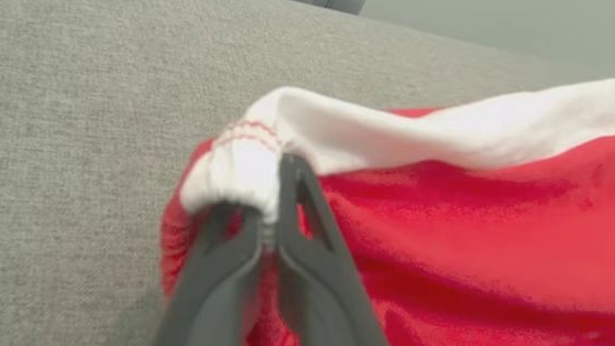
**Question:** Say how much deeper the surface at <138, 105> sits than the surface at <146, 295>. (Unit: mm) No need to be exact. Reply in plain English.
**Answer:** I'd say 46 mm.

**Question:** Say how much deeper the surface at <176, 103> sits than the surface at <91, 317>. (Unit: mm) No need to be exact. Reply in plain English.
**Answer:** I'd say 66 mm.

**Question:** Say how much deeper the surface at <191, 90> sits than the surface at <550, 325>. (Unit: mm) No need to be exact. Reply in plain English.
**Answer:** I'd say 43 mm.

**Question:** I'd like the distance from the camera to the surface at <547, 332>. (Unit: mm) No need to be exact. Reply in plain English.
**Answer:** Roughly 164 mm.

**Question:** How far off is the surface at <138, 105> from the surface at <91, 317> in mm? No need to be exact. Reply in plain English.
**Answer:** roughly 84 mm

